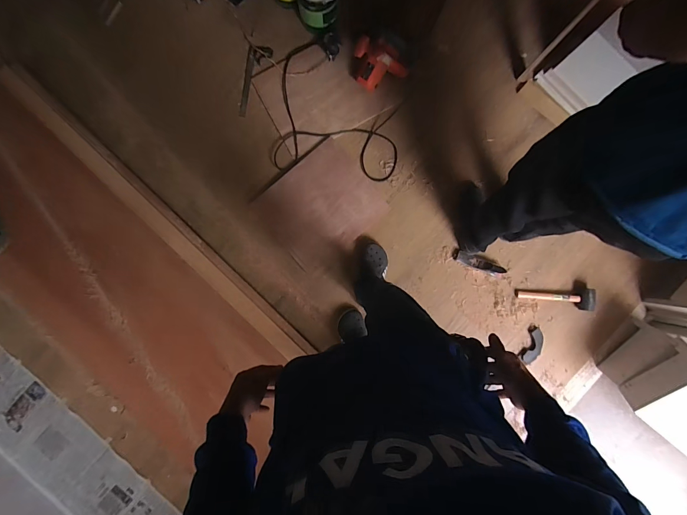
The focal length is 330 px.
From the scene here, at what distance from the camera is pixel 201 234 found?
55.43 inches

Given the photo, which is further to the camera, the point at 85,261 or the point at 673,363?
the point at 85,261

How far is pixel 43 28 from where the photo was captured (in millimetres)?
1367

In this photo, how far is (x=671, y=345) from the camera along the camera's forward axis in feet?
4.054

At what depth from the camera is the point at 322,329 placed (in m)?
1.426

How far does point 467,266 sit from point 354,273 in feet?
1.606

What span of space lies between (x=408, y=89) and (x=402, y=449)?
1391mm

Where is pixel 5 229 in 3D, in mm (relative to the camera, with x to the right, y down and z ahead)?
(-1375, -114, 1341)

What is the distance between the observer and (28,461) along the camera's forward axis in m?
1.401

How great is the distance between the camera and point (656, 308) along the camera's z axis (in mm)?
1382

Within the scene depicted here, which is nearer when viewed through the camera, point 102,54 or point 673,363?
point 673,363

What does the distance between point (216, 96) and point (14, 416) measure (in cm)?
163.3

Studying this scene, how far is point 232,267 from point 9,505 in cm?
124.5

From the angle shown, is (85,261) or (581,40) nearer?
(581,40)

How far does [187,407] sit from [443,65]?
5.860 ft

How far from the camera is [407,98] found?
4.480 feet

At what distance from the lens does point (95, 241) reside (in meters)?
1.387

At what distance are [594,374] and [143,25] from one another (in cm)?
245.4

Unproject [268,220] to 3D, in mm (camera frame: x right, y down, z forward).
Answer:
(-328, -160, 1434)

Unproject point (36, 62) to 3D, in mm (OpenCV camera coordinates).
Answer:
(-1267, -807, 1363)

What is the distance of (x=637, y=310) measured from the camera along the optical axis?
55.88 inches
